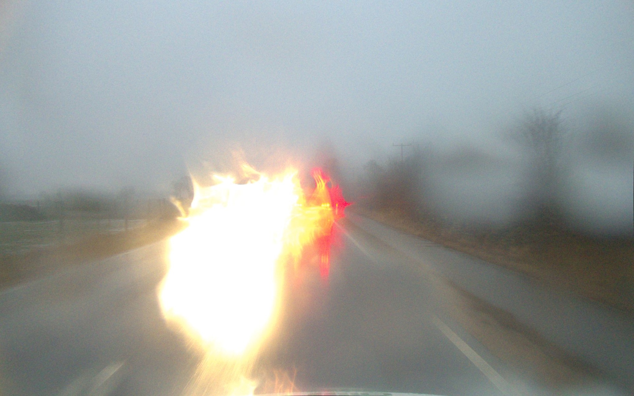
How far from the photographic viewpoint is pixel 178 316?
6810 millimetres

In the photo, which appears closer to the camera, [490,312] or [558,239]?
[490,312]

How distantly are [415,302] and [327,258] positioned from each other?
13.2m

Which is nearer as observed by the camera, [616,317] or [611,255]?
[616,317]

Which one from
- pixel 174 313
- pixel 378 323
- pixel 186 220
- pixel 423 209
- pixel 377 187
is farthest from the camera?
pixel 377 187

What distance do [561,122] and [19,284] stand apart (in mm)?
22874

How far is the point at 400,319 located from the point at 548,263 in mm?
8247

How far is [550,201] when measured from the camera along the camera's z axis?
1552cm

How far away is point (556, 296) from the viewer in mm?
9363

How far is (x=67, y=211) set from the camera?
20.6 meters

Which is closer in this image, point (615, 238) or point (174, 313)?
point (174, 313)

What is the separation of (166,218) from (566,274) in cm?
2840

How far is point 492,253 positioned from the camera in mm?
15046

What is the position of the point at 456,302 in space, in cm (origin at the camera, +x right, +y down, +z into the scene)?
(209, 161, 832)

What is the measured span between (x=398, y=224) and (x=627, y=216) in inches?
775

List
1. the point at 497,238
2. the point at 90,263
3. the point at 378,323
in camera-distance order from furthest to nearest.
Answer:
the point at 497,238
the point at 90,263
the point at 378,323

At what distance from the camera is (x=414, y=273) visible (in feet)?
37.5

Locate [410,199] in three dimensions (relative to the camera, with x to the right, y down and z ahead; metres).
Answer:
(5.56, 0.26, 33.47)

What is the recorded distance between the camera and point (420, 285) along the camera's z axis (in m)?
9.96

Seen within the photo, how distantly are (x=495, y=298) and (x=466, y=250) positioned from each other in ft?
27.6

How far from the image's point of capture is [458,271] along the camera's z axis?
12.3 metres

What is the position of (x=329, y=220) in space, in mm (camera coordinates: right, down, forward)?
(302, 976, 21068)

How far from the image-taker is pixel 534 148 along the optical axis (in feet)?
81.5
